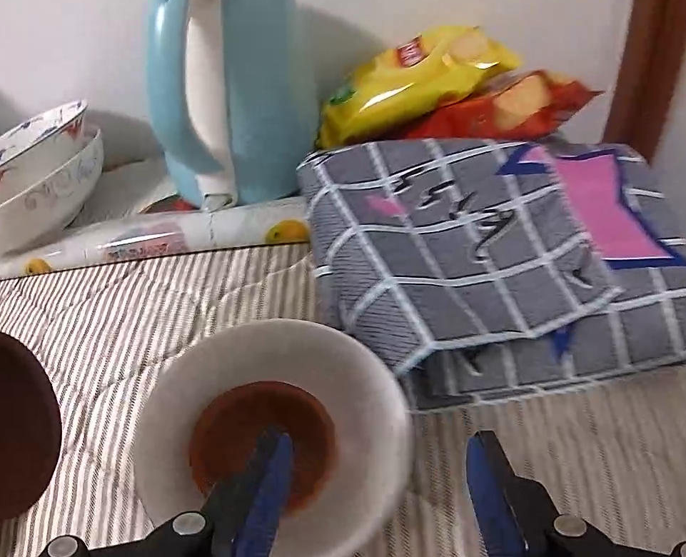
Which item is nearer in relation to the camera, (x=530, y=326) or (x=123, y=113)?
(x=530, y=326)

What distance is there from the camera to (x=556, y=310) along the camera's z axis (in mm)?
241

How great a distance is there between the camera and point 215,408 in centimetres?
20.6

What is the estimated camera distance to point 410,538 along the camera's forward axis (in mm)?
186

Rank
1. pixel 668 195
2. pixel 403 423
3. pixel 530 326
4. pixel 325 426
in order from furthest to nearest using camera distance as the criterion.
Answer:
1. pixel 668 195
2. pixel 530 326
3. pixel 325 426
4. pixel 403 423

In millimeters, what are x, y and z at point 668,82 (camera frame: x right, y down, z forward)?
(355, -237, 358)

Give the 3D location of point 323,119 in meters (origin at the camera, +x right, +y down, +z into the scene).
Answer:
(-0.019, -0.141, 0.370)

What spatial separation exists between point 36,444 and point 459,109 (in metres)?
0.353

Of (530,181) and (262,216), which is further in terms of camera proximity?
(262,216)

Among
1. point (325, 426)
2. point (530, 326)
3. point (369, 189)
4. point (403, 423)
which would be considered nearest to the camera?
point (403, 423)

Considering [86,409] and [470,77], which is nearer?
[86,409]

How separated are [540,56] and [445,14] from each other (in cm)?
11.8

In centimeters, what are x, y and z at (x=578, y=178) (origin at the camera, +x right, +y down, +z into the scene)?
(16.3, -7.5, 27.2)

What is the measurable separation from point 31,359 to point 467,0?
0.468 metres

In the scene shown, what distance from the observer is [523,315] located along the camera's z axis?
242 millimetres

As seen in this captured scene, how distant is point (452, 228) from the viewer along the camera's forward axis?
272mm

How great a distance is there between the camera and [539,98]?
28.5 centimetres

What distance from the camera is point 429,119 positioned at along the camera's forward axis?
1.173 ft

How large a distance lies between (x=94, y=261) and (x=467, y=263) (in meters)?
0.302

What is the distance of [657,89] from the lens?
0.375 metres

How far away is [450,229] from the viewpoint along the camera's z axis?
271 mm

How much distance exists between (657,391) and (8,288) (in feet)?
1.835

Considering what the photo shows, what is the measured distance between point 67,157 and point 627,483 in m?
0.526
